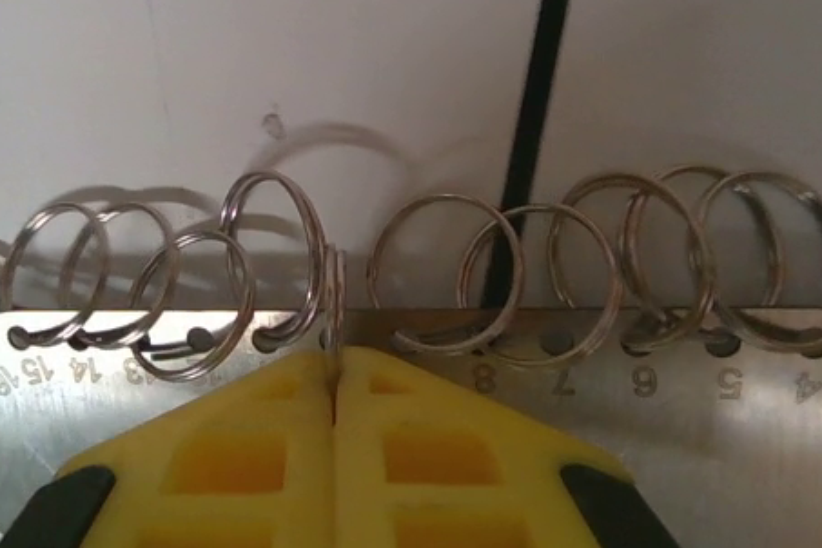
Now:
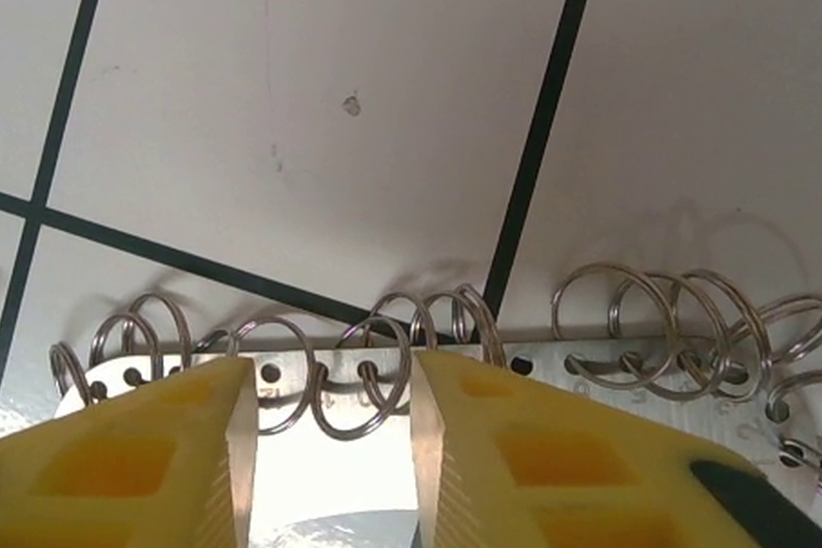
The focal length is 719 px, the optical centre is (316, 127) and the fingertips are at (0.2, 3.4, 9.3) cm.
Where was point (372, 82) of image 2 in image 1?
[296, 93]
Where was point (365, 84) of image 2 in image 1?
[287, 96]
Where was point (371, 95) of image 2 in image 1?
[294, 110]
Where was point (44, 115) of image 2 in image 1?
out of view
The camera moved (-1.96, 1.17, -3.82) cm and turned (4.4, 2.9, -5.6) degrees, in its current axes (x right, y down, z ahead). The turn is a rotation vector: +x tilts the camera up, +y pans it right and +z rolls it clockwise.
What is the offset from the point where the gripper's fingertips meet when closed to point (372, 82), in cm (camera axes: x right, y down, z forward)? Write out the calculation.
Match in image 1: (296, 93)
Lens distortion: small
Corrected for the turn = (296, 93) rotated by (-4.4, -2.9, 5.6) degrees = (260, 145)
Parallax in x = 260 - 372 = -112 px
Pixels from centre = 260 - 316 = -56 px
Depth = (focal length * move right - pixels from centre * move ahead) / parallax = (719 * (-1.96) - (-56) * (-3.82)) / (-112) = (-1409.24 - 213.92) / (-112) = -1623.16 / (-112) = 14.5 cm
Right of the camera = (x - centre x) * depth / focal length = (372 - 316) * 14.5 / 719 = 1.1 cm
Down from the camera = (y - centre y) * depth / focal length = (82 - 127) * 14.5 / 719 = -0.9 cm
Offset = (right, down, depth) - fingertips = (1.1, -0.9, 14.5) - (0.2, 3.4, 9.3) = (0.9, -4.3, 5.2) cm
Between the fingers? no
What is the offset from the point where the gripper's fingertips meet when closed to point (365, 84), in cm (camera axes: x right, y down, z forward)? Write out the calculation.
Match in image 1: (287, 96)
Lens distortion: small
Corrected for the turn = (287, 96) rotated by (-4.4, -2.9, 5.6) degrees = (251, 147)
Parallax in x = 251 - 365 = -114 px
Pixels from centre = 251 - 316 = -65 px
Depth = (focal length * move right - pixels from centre * move ahead) / parallax = (719 * (-1.96) - (-65) * (-3.82)) / (-114) = (-1409.24 - 248.3) / (-114) = -1657.54 / (-114) = 14.5 cm
Right of the camera = (x - centre x) * depth / focal length = (365 - 316) * 14.5 / 719 = 1.0 cm
Down from the camera = (y - centre y) * depth / focal length = (84 - 127) * 14.5 / 719 = -0.9 cm
Offset = (right, down, depth) - fingertips = (1.0, -0.9, 14.5) - (0.2, 3.4, 9.3) = (0.8, -4.3, 5.2) cm
Between the fingers? no
